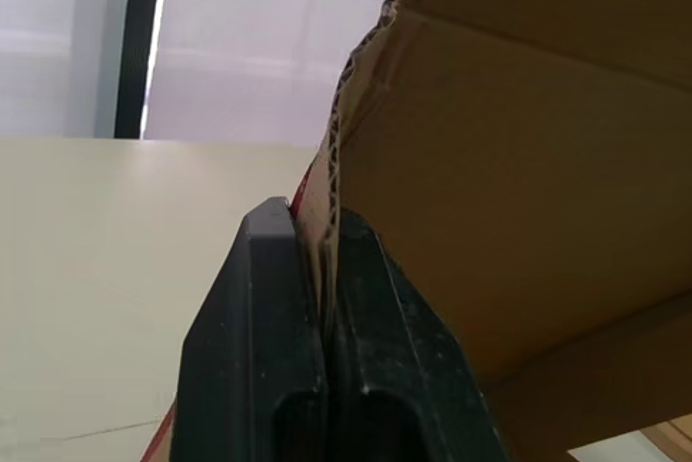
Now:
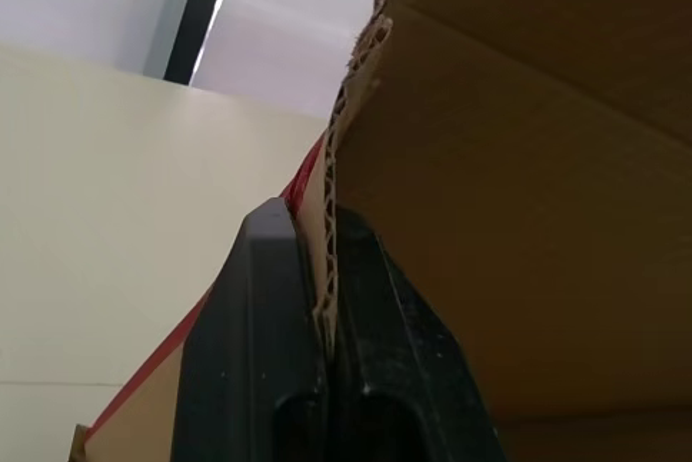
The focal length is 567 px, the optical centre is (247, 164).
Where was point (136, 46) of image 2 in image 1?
[81, 115]
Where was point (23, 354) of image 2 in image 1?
[26, 421]
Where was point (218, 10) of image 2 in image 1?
[153, 65]
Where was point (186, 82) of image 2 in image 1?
[136, 136]
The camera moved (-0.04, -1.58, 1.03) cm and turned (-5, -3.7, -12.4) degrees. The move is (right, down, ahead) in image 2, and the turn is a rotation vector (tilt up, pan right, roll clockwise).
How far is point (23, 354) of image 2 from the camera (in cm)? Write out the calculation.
In image 1: (26, 421)
Lens distortion: small
With the camera's turn undone = (26, 421) rotated by (5, 3.7, 12.4) degrees = (31, 312)
Disparity in y = 312 - 354 = -42 px
Pixels from centre = 312 - 164 = 148 px
Depth = (focal length * move down - pixels from centre * move ahead) / disparity = (567 * (-1.58) - 148 * 1.03) / (-42) = (-895.86 - 152.44) / (-42) = -1048.3 / (-42) = 25.0 cm
